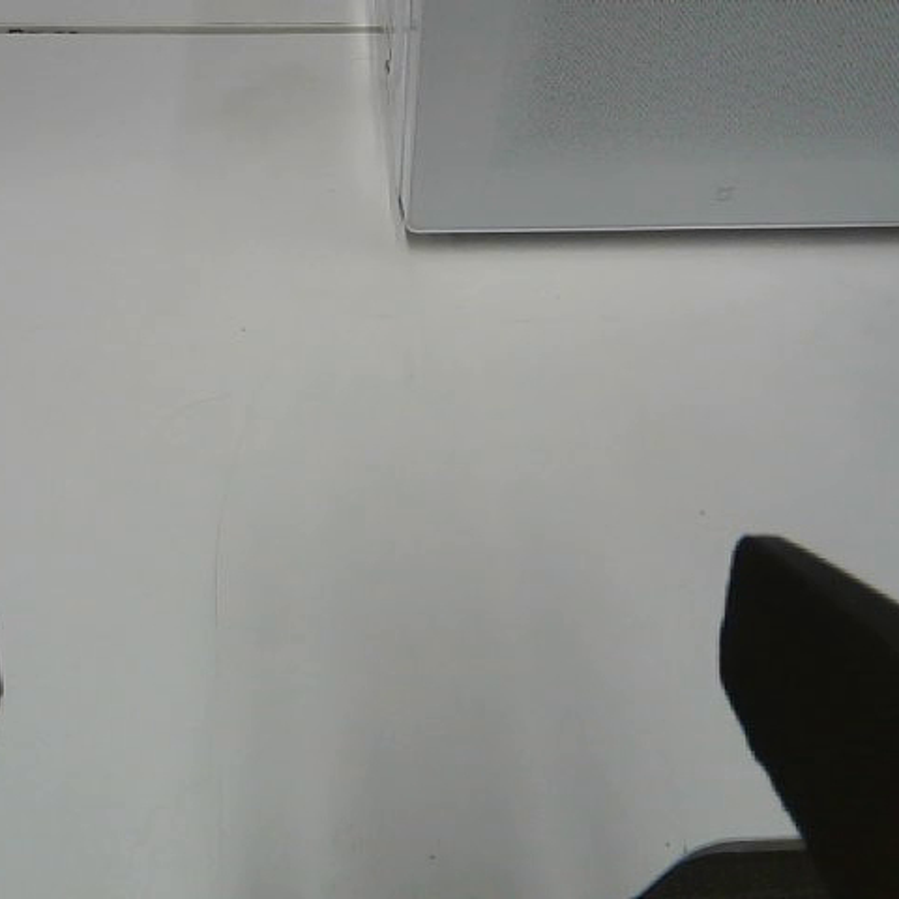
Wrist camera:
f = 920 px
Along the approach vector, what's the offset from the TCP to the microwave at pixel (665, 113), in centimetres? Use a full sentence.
The fingertips would come level with the microwave at pixel (665, 113) after a forward move of 40.5 centimetres.

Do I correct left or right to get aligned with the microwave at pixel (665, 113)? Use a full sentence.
Measured against the claw, the microwave at pixel (665, 113) lies right.

